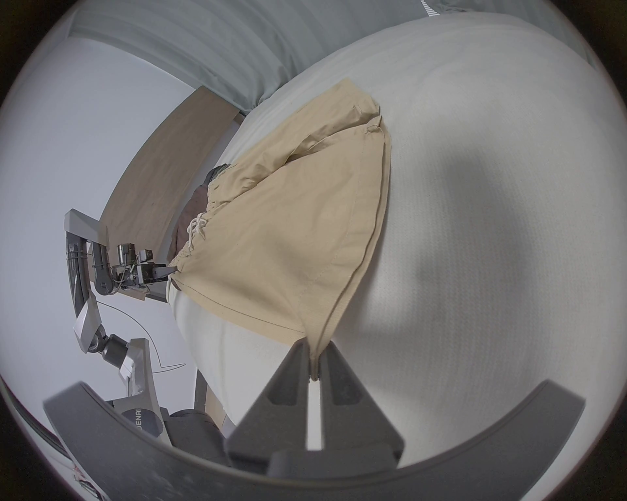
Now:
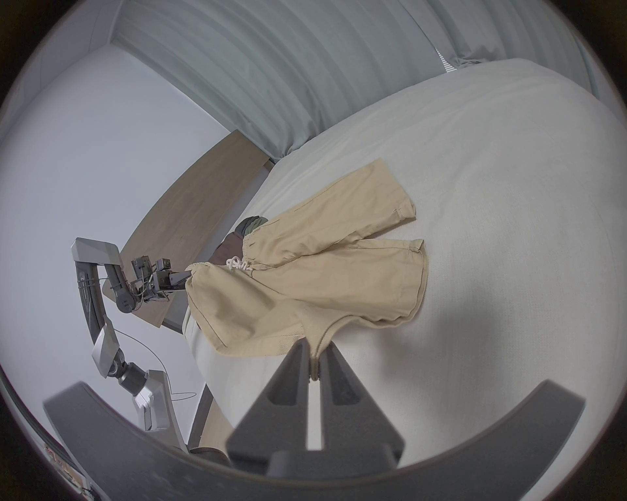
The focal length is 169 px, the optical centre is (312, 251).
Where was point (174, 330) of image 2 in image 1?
[159, 300]
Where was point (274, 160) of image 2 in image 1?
[245, 113]
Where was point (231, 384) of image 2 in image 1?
[200, 334]
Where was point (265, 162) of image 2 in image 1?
[234, 115]
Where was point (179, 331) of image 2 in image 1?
[164, 299]
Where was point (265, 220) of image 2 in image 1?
[232, 164]
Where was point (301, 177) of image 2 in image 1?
[269, 117]
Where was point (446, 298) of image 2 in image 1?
[422, 178]
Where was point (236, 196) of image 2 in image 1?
[206, 153]
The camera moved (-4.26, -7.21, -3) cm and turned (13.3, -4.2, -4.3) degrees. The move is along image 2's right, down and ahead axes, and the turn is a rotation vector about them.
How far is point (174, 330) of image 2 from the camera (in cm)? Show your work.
In image 1: (159, 300)
Lens distortion: too large to triangulate
Depth ~ 73.4 cm
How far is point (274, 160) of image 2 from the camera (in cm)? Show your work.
In image 1: (245, 113)
Lens distortion: too large to triangulate
Depth ~ 136.8 cm
